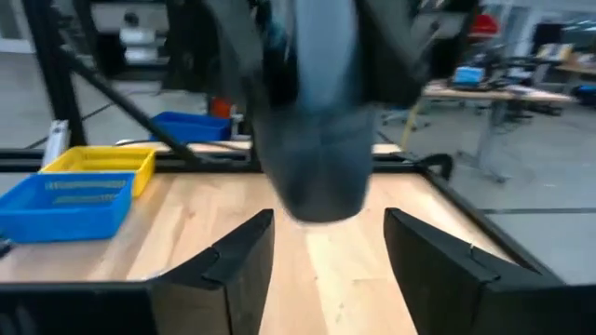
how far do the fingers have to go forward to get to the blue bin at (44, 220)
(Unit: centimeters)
It's 24.4cm.
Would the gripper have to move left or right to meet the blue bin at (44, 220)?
Hmm, left.
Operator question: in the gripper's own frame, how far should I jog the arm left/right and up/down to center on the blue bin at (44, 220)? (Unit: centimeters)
Go 34.4cm left and 14.2cm down.
